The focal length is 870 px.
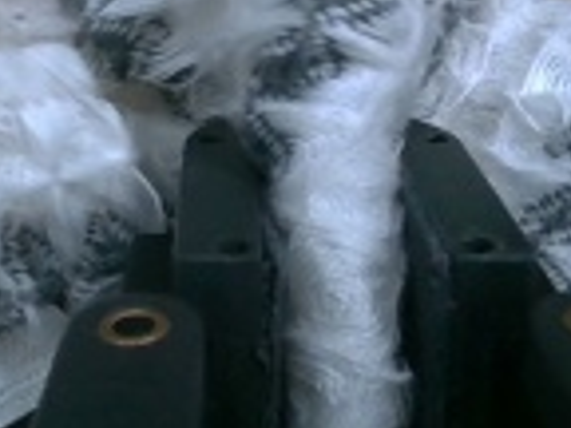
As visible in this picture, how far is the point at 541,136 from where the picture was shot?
98 mm

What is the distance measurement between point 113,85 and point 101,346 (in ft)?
0.13

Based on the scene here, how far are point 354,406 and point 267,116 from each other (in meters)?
0.03

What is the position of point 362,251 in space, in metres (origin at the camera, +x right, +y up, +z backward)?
(0.007, -0.003, -0.085)

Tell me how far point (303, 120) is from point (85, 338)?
0.03 metres

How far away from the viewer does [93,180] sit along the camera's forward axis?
8.9cm

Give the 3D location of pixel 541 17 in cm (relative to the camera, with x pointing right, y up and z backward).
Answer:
(3.1, 2.4, -10.3)

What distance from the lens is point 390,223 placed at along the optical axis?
8.7cm

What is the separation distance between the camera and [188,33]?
9.2cm

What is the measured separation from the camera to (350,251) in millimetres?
84

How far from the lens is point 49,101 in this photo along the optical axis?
8.9 cm

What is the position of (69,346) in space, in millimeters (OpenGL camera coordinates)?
(-16, -10, -66)

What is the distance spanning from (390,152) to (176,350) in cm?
3.5

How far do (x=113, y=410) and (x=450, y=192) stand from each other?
0.04m

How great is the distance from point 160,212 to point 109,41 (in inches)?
0.77

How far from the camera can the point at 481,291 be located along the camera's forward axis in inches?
2.97

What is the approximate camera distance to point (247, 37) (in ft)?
0.29

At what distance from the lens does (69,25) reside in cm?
9.3
